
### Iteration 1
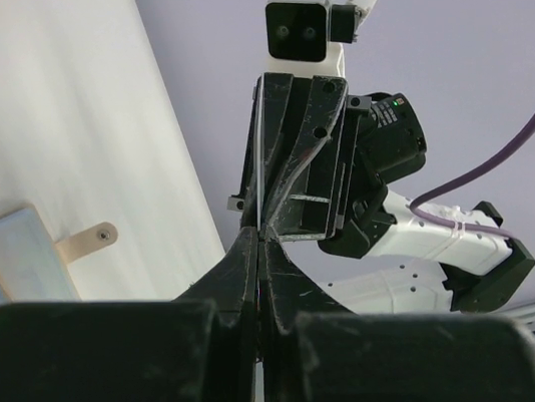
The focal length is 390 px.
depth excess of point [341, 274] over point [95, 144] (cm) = 43.0
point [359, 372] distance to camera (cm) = 3.2

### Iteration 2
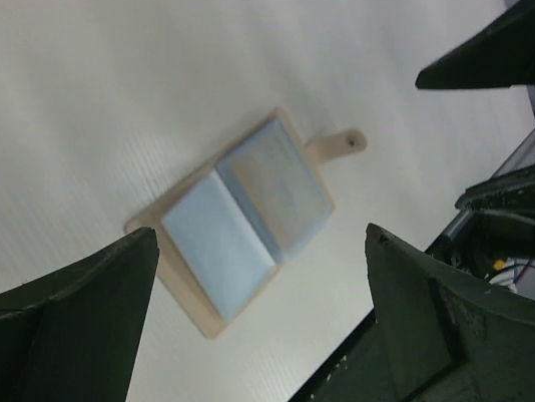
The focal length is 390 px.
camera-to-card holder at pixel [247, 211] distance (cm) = 29.3
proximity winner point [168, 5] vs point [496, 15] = point [168, 5]
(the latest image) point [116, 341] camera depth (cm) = 10.9

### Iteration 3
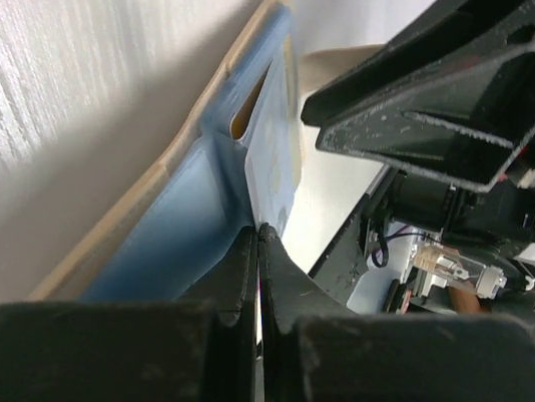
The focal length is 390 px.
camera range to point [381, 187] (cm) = 42.8
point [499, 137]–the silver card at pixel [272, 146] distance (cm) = 9.3

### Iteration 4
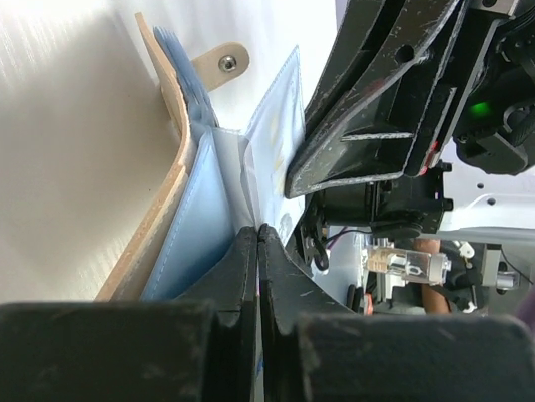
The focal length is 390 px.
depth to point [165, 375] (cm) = 3.1
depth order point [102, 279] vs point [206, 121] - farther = point [102, 279]
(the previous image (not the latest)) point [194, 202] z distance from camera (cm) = 13.0
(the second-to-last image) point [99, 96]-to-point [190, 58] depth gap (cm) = 2.5
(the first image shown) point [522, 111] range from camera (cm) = 76.2
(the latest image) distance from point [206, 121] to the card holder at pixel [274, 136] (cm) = 2.6
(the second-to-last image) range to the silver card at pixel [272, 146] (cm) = 15.8
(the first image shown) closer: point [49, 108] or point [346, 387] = point [346, 387]
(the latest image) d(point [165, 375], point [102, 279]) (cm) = 14.8
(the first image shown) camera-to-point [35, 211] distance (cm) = 31.5
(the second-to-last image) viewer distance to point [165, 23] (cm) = 11.3
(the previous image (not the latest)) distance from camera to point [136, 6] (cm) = 10.3
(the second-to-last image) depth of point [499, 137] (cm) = 16.1
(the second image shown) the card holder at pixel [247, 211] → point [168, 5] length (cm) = 15.7
